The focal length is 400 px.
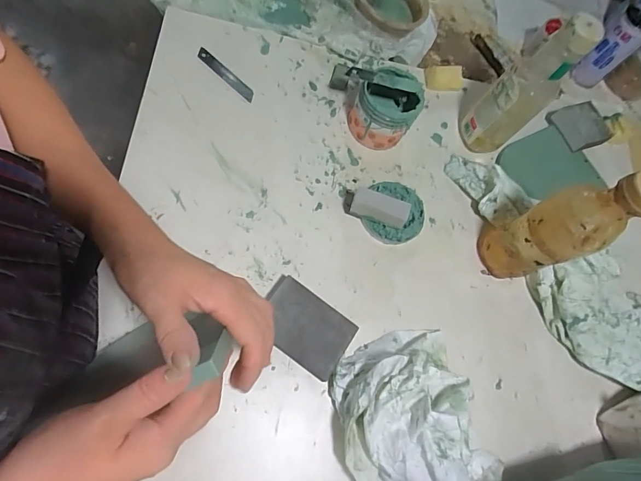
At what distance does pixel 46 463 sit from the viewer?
20.4 centimetres

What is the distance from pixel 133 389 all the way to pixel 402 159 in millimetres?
441

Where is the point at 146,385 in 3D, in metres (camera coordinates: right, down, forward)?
(-0.103, 0.086, 0.234)

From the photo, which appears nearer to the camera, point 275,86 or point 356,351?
point 356,351

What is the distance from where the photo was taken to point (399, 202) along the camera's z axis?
0.475 m

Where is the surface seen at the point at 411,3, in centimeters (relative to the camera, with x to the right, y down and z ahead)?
(15.5, -40.7, 67.8)

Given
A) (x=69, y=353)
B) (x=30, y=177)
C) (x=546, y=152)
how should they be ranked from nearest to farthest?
(x=30, y=177)
(x=69, y=353)
(x=546, y=152)

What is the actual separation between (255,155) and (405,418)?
347 mm

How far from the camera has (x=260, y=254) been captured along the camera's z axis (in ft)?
1.533

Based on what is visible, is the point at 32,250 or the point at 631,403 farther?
the point at 631,403

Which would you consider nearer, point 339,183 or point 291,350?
point 291,350

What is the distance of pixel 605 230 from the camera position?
1.253 feet

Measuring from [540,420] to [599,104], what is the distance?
536 millimetres

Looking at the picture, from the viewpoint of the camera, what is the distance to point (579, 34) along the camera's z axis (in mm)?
412

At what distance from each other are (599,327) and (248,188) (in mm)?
466

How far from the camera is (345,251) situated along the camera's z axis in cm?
49.5

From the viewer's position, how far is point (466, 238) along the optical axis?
0.537 metres

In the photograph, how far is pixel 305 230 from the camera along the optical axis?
19.36 inches

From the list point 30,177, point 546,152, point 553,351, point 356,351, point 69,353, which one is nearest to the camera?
point 30,177

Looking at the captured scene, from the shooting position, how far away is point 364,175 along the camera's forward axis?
20.93 inches

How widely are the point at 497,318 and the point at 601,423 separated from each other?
17.0 centimetres

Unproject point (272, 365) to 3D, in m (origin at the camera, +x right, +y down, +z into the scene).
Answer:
(-0.052, 0.135, 0.428)

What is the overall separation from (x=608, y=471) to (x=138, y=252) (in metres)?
0.490
